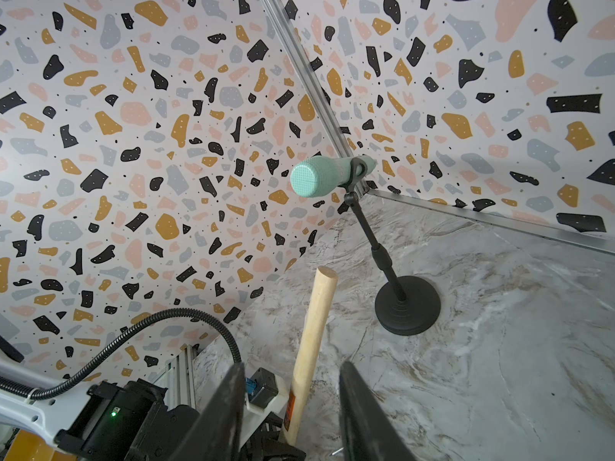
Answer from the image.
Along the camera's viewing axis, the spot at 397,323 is 0.47 m out.
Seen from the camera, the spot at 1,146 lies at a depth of 0.50 m.
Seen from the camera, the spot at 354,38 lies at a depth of 0.55 m.
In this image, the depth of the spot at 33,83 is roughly 0.50 m.
